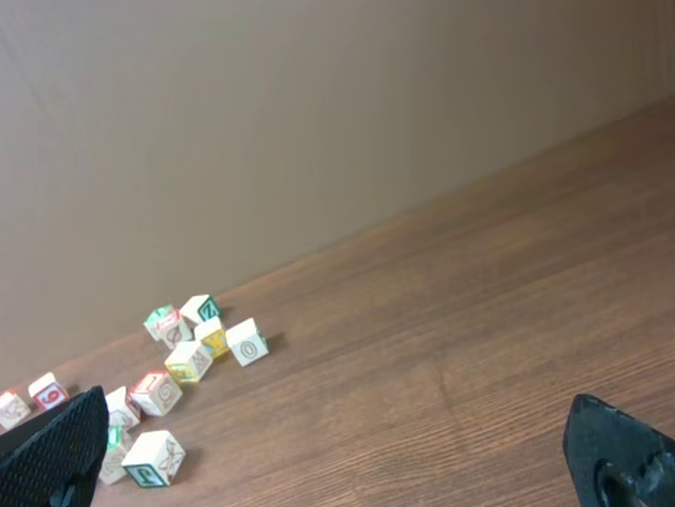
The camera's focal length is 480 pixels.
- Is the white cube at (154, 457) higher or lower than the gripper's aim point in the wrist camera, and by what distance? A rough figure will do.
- Down: 23cm
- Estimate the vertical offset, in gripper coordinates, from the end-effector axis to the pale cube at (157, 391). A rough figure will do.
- Down: 24cm
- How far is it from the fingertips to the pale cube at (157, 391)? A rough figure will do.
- About 41cm
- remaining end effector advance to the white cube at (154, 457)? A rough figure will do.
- About 18cm
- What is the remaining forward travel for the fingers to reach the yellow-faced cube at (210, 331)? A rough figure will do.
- About 34cm
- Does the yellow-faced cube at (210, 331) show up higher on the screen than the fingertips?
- Yes
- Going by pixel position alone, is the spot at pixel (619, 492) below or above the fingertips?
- Below
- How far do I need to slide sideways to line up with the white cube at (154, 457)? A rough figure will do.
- Left: 14cm
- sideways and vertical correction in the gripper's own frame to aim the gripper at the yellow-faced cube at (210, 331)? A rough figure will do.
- Left: 13cm, then down: 22cm
